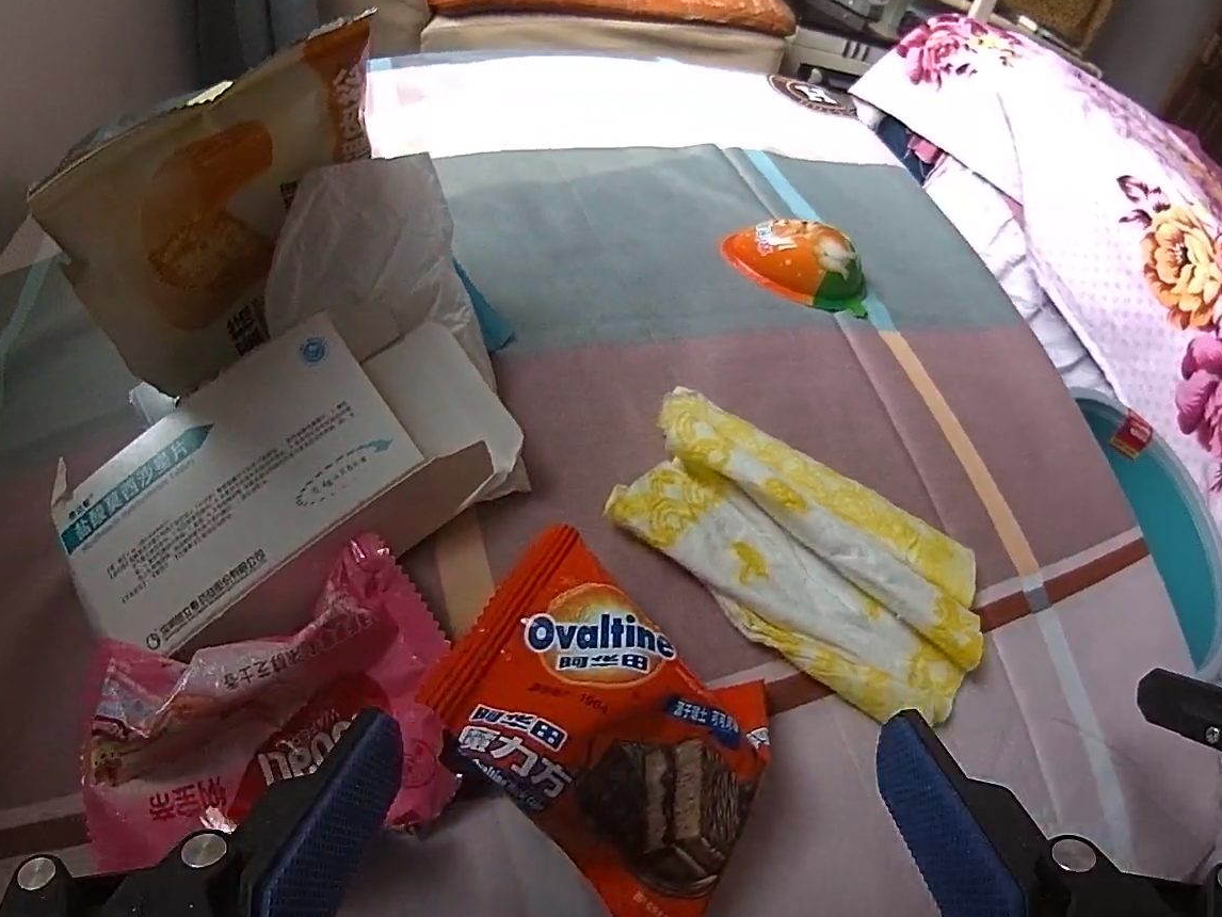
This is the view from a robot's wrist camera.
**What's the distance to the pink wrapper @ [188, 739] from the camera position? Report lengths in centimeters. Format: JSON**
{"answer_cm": 12.1}

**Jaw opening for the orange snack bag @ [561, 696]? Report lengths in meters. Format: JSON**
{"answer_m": 0.049}

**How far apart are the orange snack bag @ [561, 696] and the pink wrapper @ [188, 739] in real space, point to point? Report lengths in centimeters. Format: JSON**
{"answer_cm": 8.9}

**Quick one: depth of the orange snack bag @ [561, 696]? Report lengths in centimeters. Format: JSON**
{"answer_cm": 13.5}

